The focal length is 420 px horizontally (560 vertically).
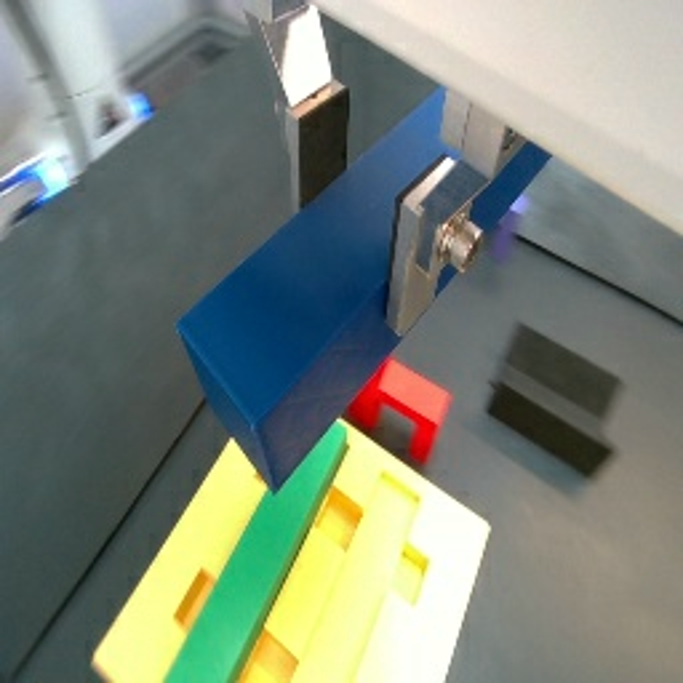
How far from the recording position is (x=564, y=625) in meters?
0.371

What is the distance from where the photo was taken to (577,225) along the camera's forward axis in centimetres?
56.8

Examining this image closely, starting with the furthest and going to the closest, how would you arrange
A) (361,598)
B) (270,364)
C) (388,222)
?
1. (361,598)
2. (388,222)
3. (270,364)

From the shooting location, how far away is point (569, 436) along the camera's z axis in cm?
42.1

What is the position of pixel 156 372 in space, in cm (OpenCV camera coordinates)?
(-18.3, 2.1, 43.0)

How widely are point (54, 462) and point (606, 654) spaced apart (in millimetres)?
502

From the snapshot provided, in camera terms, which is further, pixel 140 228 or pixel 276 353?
pixel 140 228

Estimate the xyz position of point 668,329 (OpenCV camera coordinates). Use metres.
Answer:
(0.427, -0.014, 0.528)

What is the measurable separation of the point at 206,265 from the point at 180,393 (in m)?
0.112

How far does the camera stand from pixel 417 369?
496 millimetres

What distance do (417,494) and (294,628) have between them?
133 millimetres

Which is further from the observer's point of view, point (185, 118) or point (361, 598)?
point (185, 118)

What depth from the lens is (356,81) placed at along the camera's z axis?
25.72 inches

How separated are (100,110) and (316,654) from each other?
559 mm

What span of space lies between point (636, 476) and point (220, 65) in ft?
1.887

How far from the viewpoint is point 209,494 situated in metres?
0.366

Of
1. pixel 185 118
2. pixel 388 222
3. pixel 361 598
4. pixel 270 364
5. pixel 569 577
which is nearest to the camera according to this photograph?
pixel 270 364

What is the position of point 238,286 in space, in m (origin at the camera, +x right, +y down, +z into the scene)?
(-0.032, -0.015, 0.143)

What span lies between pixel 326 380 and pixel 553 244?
0.550 metres

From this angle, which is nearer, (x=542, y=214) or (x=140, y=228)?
(x=140, y=228)

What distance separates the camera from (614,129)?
54 mm

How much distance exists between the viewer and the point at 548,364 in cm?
47.9

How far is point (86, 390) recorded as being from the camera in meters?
0.387
